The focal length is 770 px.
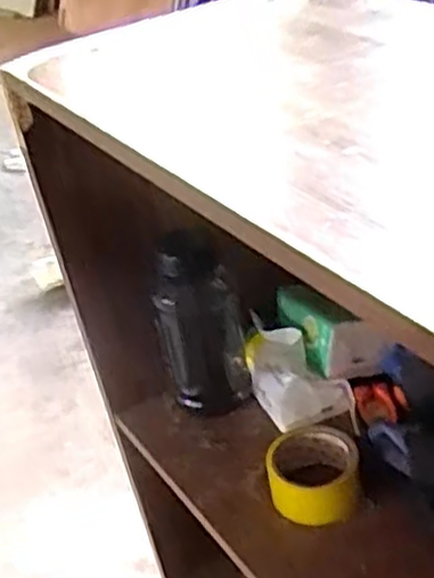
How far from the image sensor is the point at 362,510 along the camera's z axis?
76.3 centimetres

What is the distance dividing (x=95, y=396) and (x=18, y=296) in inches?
26.39

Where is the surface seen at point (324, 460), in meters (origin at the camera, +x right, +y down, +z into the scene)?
(0.116, 0.186, 0.821)

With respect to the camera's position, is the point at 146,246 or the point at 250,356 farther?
the point at 250,356

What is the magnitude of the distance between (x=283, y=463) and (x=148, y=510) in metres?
0.331

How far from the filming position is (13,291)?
233.4cm

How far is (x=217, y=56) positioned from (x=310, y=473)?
1.510 feet

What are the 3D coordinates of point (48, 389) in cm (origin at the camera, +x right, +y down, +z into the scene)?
(-38.5, 23.3, 180.2)

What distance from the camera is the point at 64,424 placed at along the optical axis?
1669 millimetres

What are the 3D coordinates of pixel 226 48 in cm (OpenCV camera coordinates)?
(1.2, -25.5, 86.5)

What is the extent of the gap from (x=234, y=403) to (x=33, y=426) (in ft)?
2.869

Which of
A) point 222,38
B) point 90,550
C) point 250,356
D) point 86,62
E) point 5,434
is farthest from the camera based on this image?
point 5,434

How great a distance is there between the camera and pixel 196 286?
0.849m

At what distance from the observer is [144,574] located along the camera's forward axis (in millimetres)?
1345

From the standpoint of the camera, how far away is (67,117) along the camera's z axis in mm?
606

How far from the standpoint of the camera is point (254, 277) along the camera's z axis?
85.2 cm

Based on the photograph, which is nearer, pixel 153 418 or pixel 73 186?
pixel 73 186

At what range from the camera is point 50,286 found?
223.0cm

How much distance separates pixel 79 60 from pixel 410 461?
0.505m

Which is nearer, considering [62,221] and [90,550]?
[62,221]

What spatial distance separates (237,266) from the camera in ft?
2.727

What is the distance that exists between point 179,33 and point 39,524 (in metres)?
1.090

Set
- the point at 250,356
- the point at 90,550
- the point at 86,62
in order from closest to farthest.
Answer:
the point at 86,62, the point at 250,356, the point at 90,550
